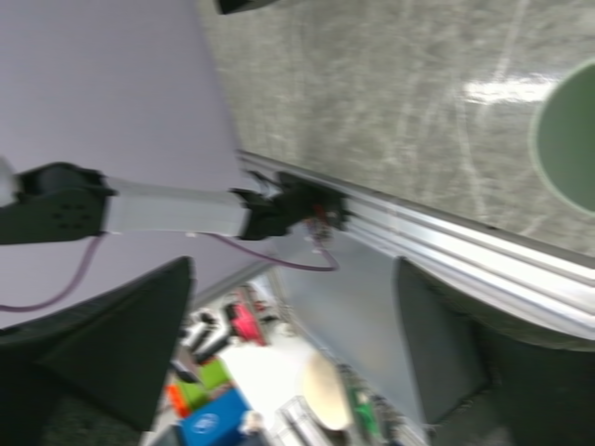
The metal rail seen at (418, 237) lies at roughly 18.0 in from the camera.
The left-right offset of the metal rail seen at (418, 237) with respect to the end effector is 5.8 in to the right.
